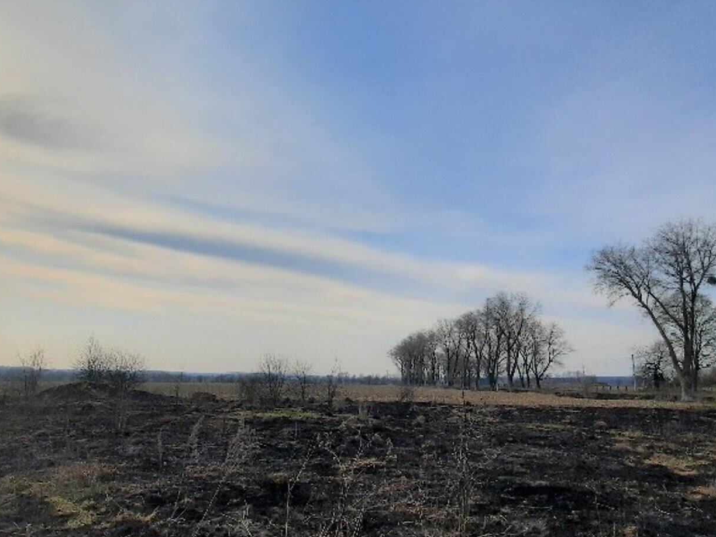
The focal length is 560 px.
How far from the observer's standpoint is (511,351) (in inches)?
2678

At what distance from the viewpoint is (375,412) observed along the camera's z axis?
21694mm

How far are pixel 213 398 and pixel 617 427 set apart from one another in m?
19.1

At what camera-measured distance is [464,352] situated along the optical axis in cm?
7465

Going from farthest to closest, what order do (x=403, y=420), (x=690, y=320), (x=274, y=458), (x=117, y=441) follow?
1. (x=690, y=320)
2. (x=403, y=420)
3. (x=117, y=441)
4. (x=274, y=458)

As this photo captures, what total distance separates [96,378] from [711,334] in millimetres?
43551

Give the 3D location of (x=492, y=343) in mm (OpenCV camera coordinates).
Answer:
(16919, 9539, 70082)

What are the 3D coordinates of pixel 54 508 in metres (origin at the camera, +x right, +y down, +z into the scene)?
(-4.22, 3.34, 7.72)

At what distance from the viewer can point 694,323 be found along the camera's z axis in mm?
37175

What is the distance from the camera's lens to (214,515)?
24.0 ft

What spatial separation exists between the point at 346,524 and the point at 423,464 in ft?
14.6

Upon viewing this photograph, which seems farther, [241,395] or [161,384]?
[161,384]

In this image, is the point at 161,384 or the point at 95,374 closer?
the point at 95,374

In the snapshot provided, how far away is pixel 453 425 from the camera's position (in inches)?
687

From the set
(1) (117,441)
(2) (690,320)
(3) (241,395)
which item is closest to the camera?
(1) (117,441)

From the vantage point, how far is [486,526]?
22.7ft

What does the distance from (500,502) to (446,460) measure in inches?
116

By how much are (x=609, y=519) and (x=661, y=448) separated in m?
7.19

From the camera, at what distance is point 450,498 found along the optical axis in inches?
298

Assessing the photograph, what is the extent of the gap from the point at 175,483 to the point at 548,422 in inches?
580

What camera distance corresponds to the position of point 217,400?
2794 centimetres

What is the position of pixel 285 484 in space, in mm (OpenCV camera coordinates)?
(-1181, 3511, 9022)

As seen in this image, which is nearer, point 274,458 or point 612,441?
point 274,458
